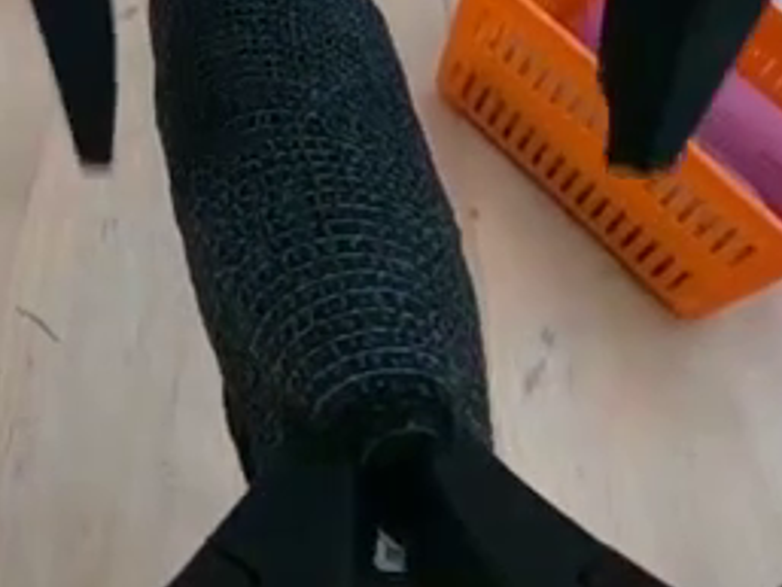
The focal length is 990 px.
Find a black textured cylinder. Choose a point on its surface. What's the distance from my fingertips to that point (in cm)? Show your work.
Where the fingertips would meet: at (366, 465), depth ≈ 10.9 cm
Black textured cylinder: at (305, 199), depth ≈ 11.5 cm
Ahead = object depth - fingertip depth = 11.5 - 10.9 = 0.6 cm
Right of the fingertips ≈ -0.6 cm
Down from the fingertips ≈ -3.0 cm
Straight-line distance = sqrt(ahead^2 + right^2 + down^2) = sqrt(0.6^2 + (-0.6)^2 + (-3.0)^2) = 3.1 cm
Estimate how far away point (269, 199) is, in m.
0.116
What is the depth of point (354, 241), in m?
0.111
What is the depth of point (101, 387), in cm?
24.5
